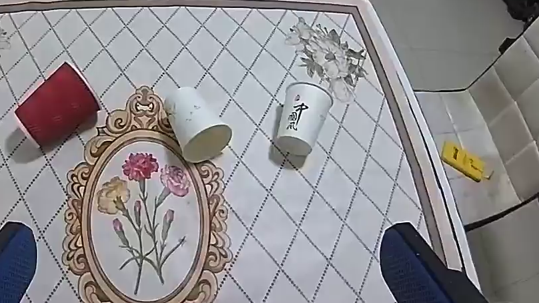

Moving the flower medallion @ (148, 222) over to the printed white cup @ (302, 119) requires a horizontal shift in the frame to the right.
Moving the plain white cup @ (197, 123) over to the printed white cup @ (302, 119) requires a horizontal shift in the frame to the right.
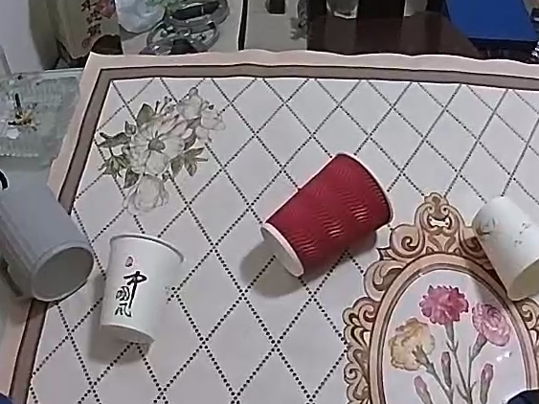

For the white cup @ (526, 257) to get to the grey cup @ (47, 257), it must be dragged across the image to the left.
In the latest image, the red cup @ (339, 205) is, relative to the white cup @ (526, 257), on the left.
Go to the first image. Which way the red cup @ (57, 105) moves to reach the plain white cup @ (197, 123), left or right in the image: right.
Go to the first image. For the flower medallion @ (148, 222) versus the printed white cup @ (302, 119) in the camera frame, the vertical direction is down.
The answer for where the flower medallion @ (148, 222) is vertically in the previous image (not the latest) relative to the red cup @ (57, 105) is down.
